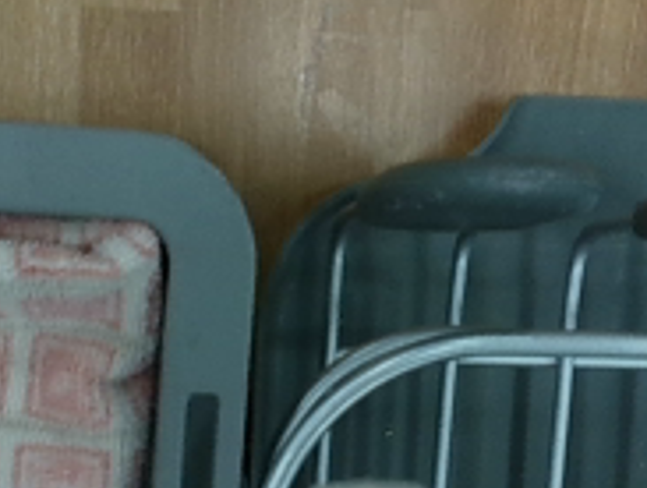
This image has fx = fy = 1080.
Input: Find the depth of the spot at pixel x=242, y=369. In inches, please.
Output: 7.8 inches
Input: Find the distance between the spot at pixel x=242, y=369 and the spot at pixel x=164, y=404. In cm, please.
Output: 1.6 centimetres
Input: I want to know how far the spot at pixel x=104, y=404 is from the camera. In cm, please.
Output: 20.7 centimetres
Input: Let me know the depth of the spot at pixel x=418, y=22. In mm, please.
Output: 315 millimetres
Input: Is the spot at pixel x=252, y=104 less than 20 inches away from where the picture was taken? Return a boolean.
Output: true
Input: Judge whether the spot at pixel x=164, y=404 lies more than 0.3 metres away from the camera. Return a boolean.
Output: false
